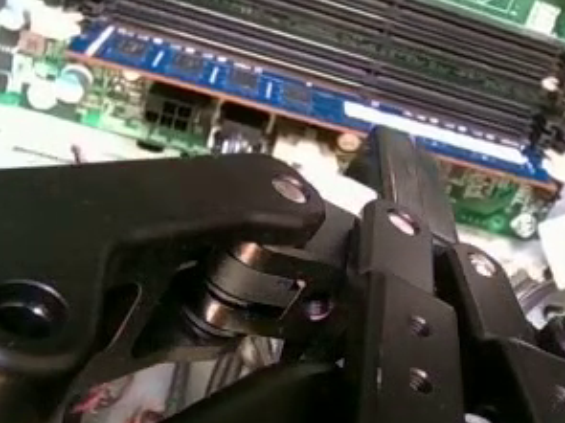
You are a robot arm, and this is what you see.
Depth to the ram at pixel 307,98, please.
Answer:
Approximately 20.6 cm.
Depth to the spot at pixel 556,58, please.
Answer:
Approximately 21.5 cm.
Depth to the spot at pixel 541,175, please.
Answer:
Approximately 21.0 cm.
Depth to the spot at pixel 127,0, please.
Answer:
Approximately 21.3 cm.
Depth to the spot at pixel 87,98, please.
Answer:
Approximately 23.2 cm.
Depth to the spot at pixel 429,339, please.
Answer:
Approximately 9.1 cm.
